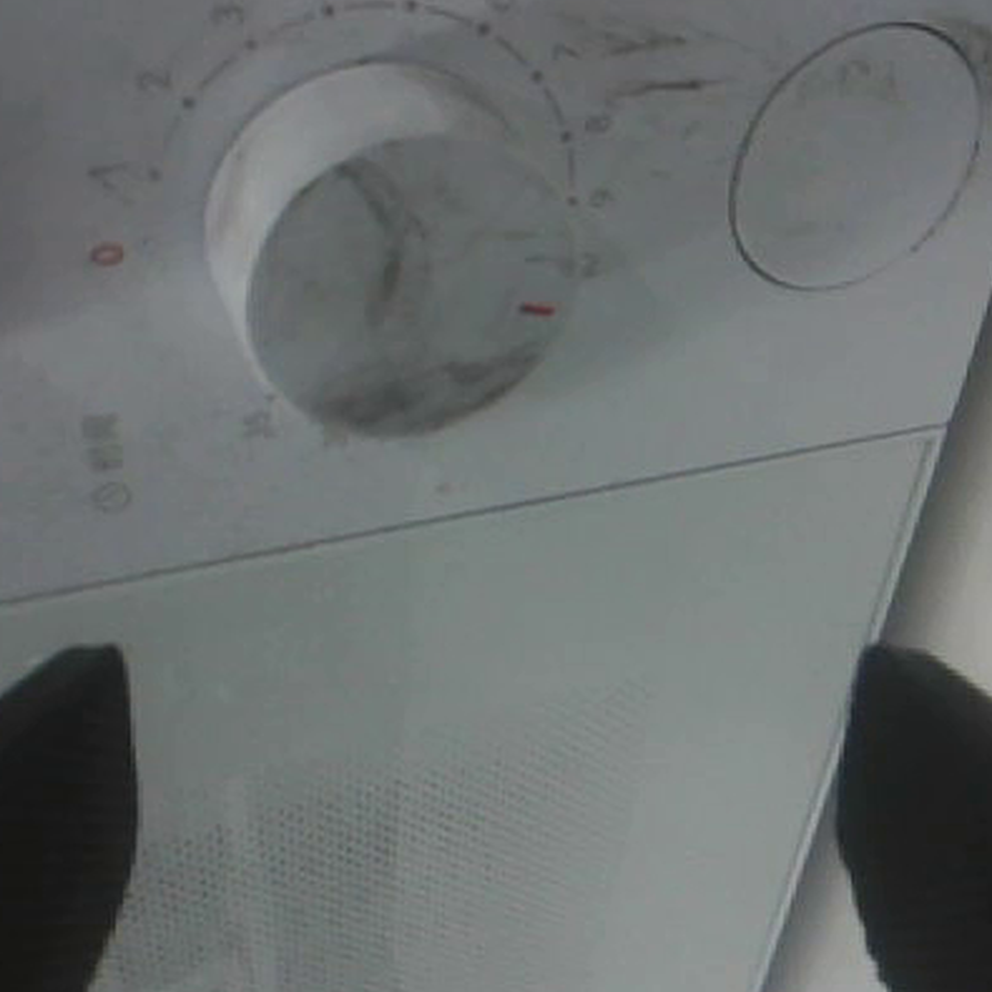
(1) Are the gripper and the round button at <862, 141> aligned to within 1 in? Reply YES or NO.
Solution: NO
